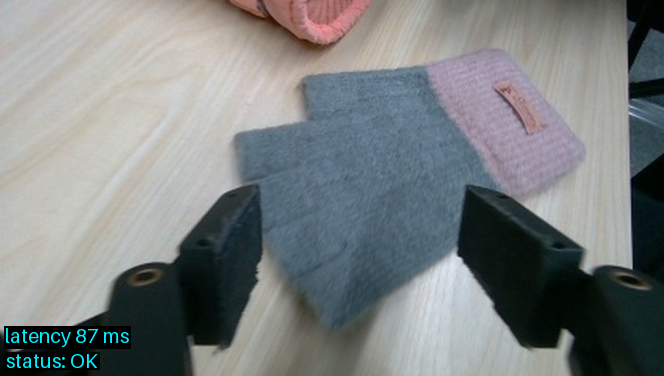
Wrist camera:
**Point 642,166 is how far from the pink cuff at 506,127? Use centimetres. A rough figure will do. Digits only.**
135

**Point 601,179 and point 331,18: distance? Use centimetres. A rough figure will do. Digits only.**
17

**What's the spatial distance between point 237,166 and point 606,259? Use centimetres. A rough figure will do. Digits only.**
18

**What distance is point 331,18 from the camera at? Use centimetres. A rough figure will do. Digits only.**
18

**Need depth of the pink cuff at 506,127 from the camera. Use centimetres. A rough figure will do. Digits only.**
16

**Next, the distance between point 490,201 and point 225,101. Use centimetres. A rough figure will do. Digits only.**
13

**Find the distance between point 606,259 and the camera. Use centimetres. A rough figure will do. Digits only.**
16

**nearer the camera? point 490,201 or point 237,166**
point 490,201

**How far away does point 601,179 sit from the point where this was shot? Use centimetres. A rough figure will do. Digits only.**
18

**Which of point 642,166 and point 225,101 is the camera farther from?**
point 642,166

